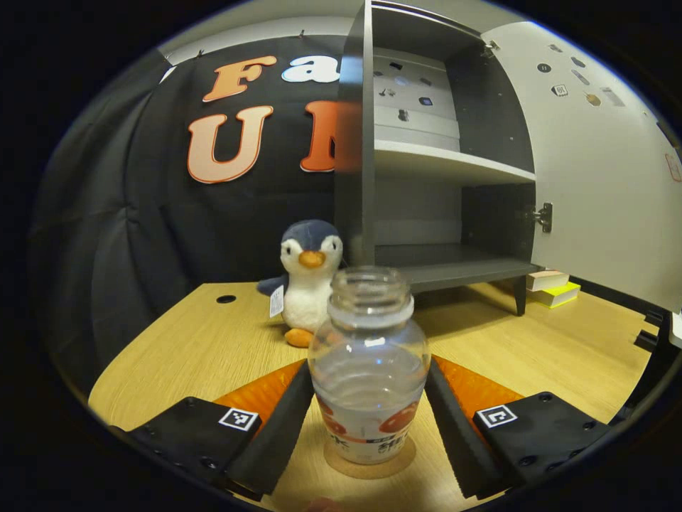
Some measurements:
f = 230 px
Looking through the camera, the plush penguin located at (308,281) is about 36 cm away.
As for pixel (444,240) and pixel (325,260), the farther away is pixel (444,240).
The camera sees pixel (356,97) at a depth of 27 cm.
